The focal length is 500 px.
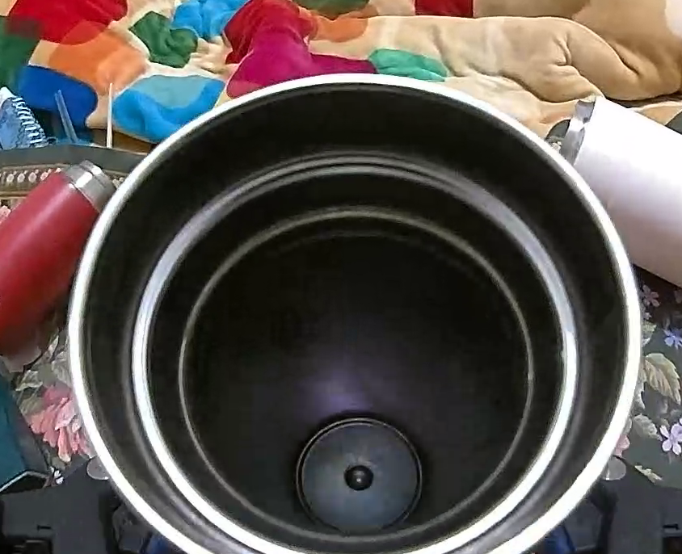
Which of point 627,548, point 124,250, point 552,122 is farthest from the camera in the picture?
point 552,122

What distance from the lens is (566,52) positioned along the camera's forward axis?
0.50 metres

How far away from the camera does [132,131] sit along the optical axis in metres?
0.49

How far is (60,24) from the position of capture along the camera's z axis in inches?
19.93

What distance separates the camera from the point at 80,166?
272 mm

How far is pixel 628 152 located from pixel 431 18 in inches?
17.40

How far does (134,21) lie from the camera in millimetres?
577

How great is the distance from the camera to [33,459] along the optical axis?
0.20 meters

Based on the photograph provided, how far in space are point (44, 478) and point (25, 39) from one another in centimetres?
56.5

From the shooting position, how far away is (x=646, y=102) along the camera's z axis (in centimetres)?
51.8

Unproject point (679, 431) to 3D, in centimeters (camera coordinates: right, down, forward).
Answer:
(18.6, 9.0, 22.0)

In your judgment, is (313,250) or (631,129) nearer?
(313,250)

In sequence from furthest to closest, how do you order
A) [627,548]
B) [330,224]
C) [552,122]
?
[552,122], [330,224], [627,548]

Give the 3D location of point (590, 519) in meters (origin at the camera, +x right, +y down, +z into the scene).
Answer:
(0.041, 0.042, 0.069)

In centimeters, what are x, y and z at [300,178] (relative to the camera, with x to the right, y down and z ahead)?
(-0.8, -2.0, 9.9)

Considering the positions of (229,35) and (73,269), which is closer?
(73,269)

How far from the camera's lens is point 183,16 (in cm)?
63.9

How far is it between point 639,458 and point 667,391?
4.5 cm

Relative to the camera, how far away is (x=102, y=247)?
77 mm

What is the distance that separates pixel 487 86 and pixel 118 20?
1.599 ft

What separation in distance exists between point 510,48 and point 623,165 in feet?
1.23

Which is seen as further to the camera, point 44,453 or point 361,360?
point 44,453

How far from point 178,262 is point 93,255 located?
22 millimetres
